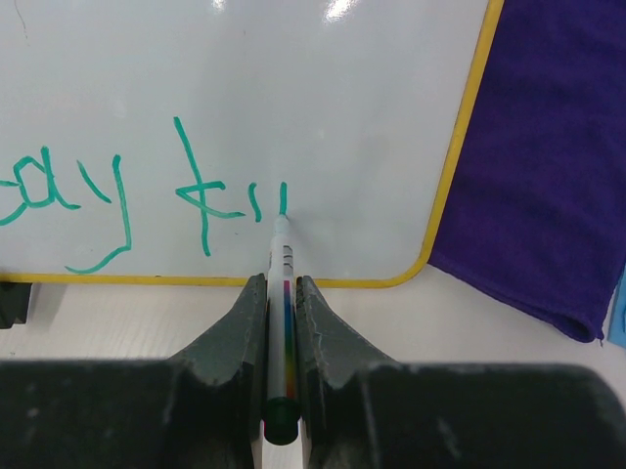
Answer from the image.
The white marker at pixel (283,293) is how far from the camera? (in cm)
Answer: Looks like 12.9 cm.
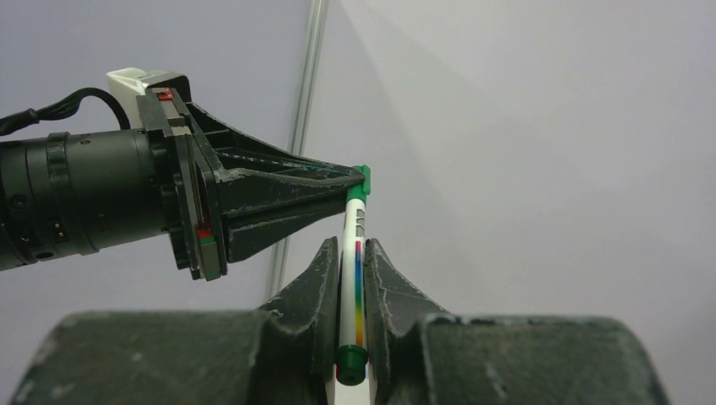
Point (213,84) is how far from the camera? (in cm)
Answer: Looks like 71.6 cm.
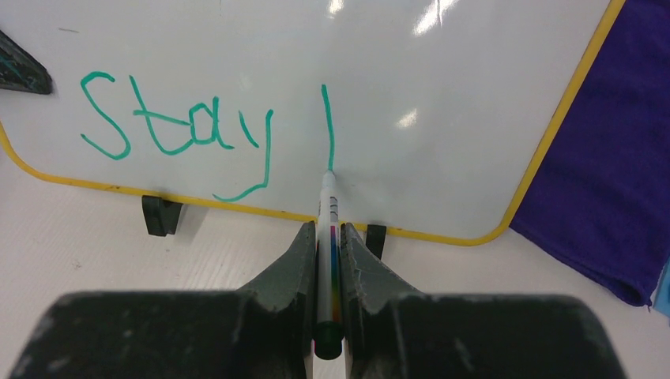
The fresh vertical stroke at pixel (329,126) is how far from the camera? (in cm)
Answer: Looks like 20.8 cm.
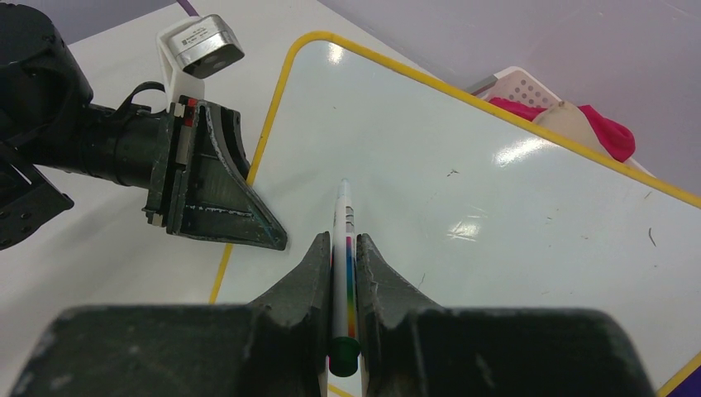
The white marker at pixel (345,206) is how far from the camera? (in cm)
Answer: Looks like 17.8 cm.
